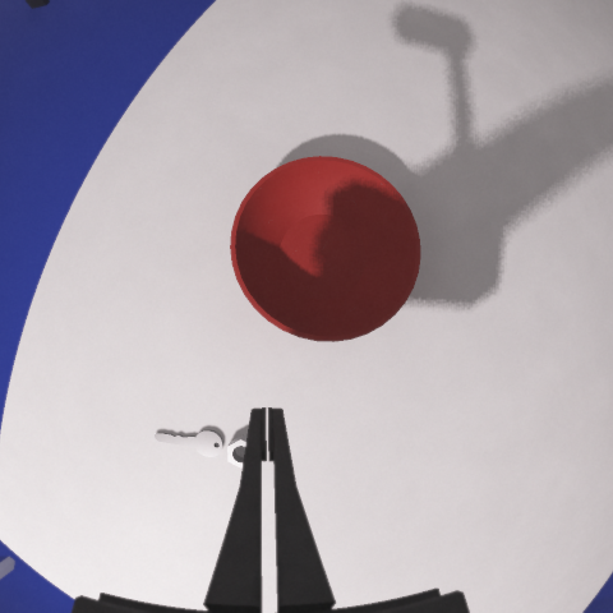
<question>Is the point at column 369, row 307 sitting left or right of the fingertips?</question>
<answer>right</answer>
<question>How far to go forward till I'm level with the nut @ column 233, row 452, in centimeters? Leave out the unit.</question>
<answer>2.6</answer>
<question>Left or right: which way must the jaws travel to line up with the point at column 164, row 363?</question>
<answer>left</answer>
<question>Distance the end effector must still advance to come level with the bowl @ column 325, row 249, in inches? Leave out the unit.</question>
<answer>3.6</answer>
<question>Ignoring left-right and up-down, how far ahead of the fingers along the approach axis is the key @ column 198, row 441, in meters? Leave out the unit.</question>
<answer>0.034</answer>
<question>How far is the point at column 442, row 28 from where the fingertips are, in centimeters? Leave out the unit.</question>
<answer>40.6</answer>
